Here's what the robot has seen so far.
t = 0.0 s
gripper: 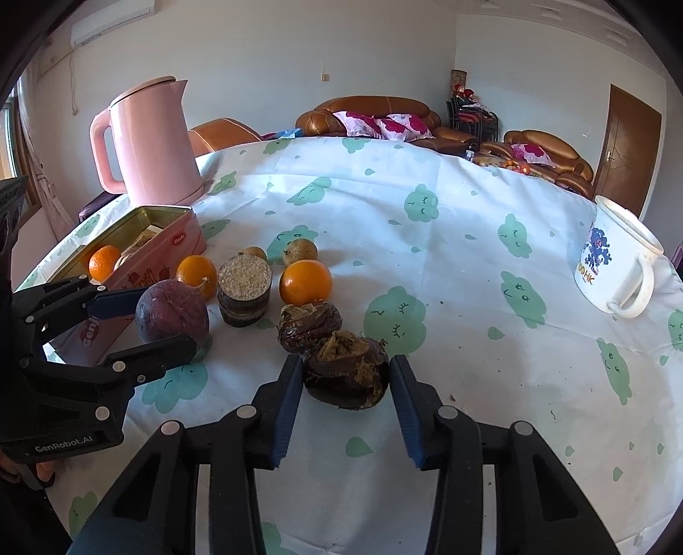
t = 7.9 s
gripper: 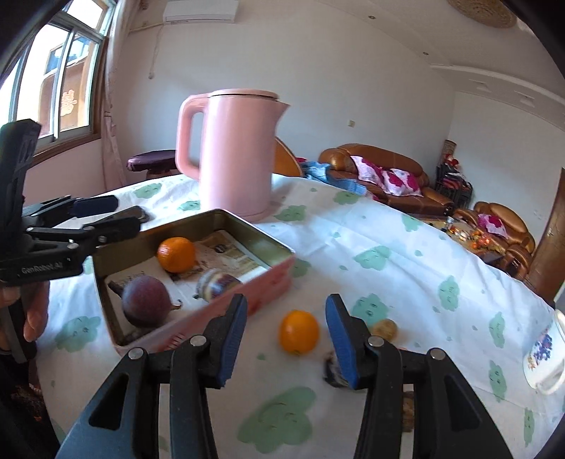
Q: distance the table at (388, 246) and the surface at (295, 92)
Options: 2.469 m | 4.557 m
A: 2.469 m
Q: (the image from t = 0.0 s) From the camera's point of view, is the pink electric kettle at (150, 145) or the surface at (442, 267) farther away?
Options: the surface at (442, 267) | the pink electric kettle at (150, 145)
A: the pink electric kettle at (150, 145)
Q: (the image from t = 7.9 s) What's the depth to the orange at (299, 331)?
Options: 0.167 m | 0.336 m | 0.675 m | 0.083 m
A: 0.167 m
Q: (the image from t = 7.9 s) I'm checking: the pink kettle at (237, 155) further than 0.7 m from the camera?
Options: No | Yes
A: No
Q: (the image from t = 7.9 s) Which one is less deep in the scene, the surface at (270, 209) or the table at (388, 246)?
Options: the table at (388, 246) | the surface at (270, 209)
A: the table at (388, 246)
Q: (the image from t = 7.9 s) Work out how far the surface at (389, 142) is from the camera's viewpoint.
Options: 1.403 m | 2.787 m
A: 2.787 m
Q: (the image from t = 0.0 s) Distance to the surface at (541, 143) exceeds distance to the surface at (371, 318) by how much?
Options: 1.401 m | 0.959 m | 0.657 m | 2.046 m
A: 2.046 m
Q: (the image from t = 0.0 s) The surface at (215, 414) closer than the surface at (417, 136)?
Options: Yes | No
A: Yes
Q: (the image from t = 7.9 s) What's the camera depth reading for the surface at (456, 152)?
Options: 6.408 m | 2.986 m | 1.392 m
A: 2.986 m
